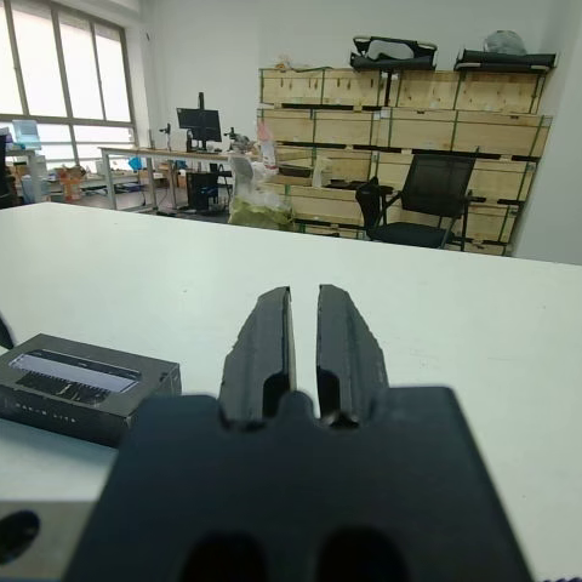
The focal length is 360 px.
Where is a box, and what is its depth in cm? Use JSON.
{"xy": [75, 387], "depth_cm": 21.5}
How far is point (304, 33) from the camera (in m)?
3.042
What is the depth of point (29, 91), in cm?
393.4
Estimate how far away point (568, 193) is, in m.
2.171
